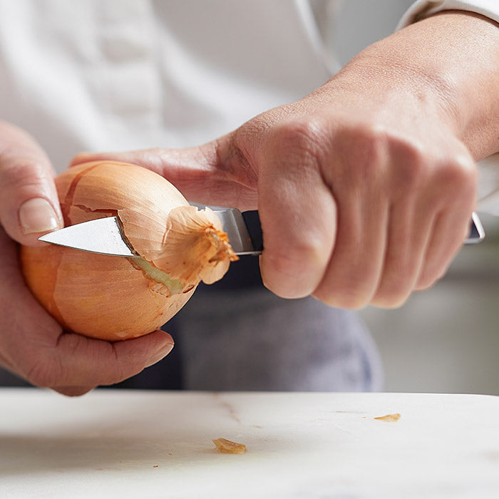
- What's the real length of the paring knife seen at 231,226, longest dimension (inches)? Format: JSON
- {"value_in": 7.2}
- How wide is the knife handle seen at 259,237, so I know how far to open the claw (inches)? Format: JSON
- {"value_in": 0.6}
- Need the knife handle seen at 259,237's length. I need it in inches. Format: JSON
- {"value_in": 3.9}
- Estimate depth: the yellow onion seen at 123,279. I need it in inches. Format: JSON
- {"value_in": 15.8}
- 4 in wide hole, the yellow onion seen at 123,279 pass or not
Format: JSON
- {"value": true}
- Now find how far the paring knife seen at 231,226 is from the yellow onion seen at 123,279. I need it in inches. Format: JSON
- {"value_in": 2.0}
